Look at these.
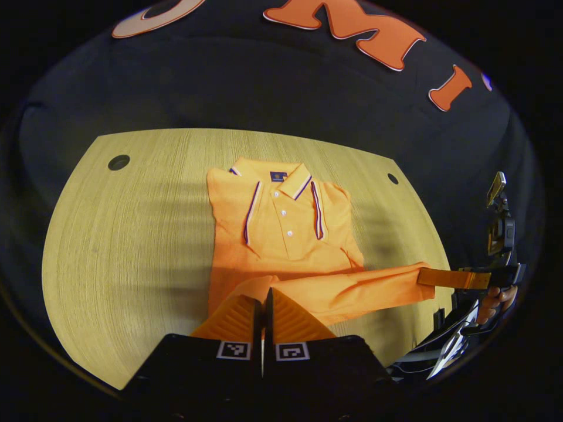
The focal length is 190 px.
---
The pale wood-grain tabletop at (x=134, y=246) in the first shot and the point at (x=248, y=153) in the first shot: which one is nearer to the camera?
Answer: That's the pale wood-grain tabletop at (x=134, y=246) in the first shot.
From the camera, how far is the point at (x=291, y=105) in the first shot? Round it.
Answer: 42 cm, roughly.
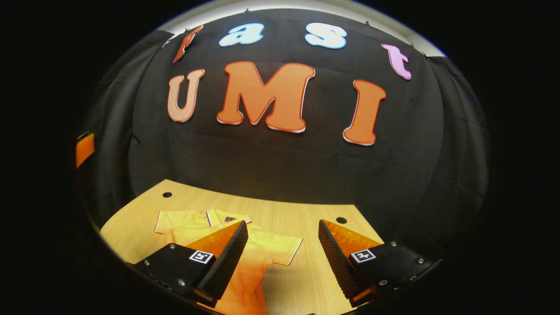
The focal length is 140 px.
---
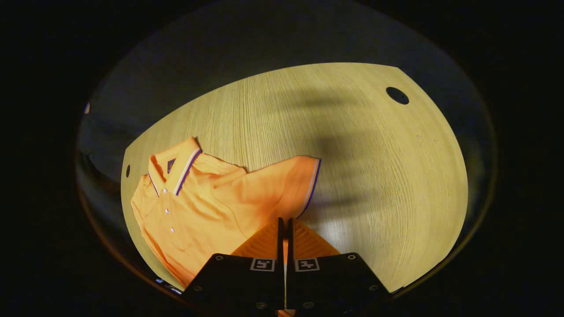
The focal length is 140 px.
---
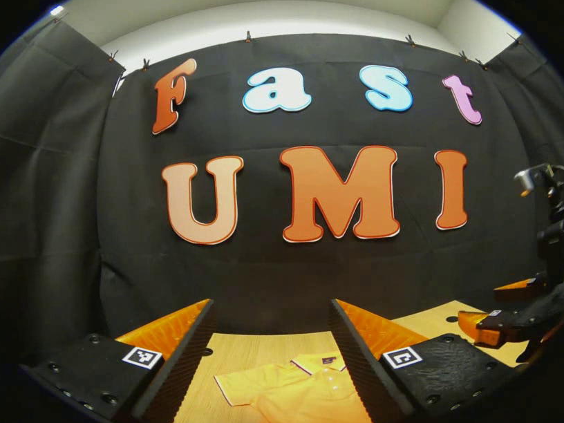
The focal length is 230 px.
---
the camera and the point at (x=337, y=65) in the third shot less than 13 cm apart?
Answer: no
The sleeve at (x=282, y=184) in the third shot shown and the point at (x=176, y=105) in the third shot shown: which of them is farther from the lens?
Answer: Farther: the point at (x=176, y=105) in the third shot shown
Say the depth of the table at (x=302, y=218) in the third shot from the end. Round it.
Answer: I'd estimate 53 cm.
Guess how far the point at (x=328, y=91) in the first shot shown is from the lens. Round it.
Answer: Somewhere near 38 cm.
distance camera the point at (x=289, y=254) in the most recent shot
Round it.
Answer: Estimated at 66 cm.
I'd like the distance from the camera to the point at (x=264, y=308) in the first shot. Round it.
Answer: Estimated at 11 cm.
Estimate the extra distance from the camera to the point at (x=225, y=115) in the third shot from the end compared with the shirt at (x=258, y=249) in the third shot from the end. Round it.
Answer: Estimated 17 cm.
